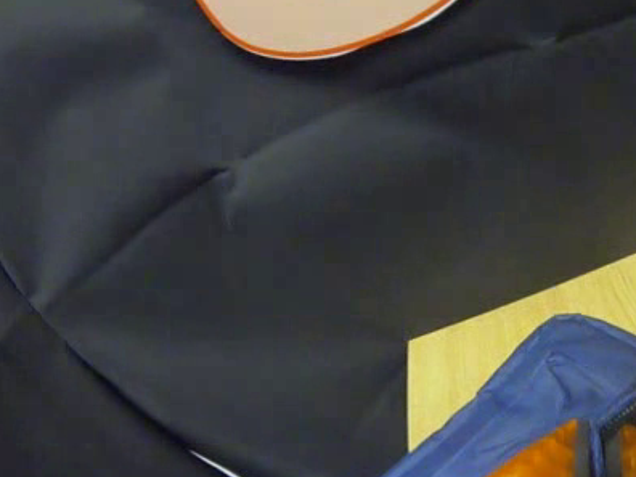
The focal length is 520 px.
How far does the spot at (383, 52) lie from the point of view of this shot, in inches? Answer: Approx. 17.7 in
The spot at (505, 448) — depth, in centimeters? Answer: Approx. 34.3 cm
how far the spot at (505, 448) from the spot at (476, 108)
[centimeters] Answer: Approx. 35.2 cm
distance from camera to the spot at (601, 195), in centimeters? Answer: Approx. 50.5 cm
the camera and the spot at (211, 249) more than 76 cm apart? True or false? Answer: False
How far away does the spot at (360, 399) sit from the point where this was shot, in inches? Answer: Approx. 27.6 in
